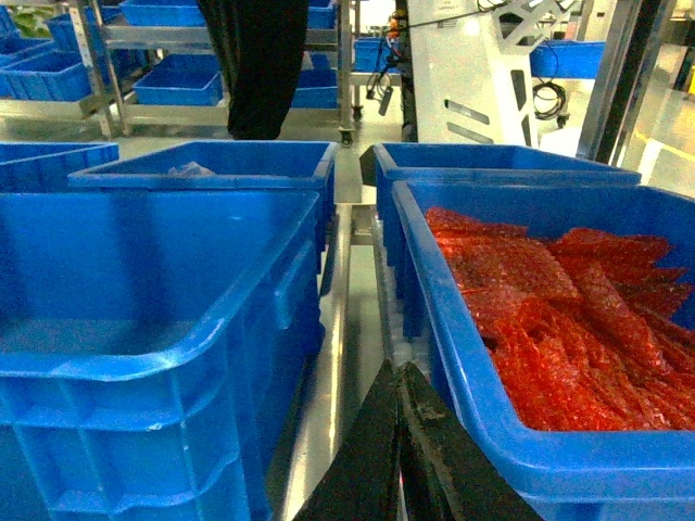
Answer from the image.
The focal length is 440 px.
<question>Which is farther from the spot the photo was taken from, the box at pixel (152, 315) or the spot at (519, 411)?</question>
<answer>the box at pixel (152, 315)</answer>
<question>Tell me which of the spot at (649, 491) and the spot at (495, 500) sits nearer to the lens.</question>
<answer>the spot at (495, 500)</answer>
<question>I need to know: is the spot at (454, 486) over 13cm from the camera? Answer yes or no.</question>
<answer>no</answer>
